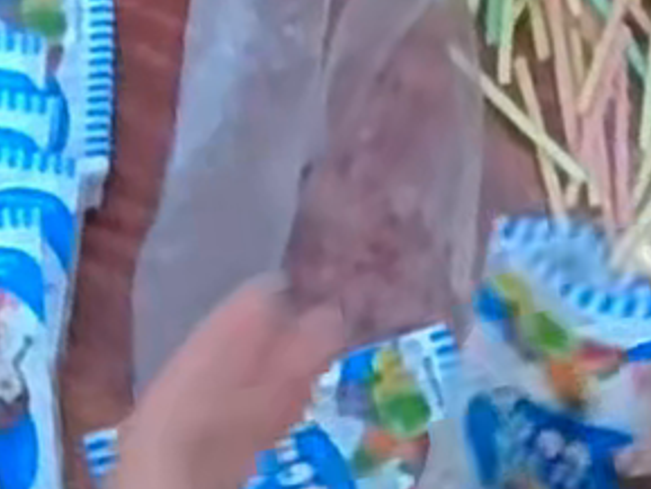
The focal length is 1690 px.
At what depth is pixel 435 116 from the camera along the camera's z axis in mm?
509

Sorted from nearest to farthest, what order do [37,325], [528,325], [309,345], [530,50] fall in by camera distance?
[528,325] < [309,345] < [37,325] < [530,50]

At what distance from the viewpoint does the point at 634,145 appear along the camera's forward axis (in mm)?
524

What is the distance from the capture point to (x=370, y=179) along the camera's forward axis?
49.3cm

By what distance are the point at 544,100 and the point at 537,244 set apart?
20.2cm

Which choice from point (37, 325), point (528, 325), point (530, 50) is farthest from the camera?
point (530, 50)

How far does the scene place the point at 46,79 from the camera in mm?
483

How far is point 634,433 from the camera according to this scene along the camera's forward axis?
1.143 ft

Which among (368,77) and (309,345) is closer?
(309,345)

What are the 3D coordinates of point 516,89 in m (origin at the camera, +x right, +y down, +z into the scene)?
(0.060, -0.049, 0.530)

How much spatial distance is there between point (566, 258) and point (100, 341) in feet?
0.645

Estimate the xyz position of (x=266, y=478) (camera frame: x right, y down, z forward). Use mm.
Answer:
(-16, 63, 450)

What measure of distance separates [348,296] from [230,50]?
0.086 meters

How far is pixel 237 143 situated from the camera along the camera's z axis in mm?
451

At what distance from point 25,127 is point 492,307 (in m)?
0.176

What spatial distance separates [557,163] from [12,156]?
0.165 meters

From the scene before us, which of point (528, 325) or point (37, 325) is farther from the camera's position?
point (37, 325)

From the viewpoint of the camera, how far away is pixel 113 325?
495 millimetres

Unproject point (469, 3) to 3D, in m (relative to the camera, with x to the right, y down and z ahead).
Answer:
(0.046, -0.076, 0.538)

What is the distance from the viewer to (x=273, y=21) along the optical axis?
0.444 meters

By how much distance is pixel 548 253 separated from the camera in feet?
1.098

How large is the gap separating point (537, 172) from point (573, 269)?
0.597 ft

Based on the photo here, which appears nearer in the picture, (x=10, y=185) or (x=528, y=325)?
(x=528, y=325)
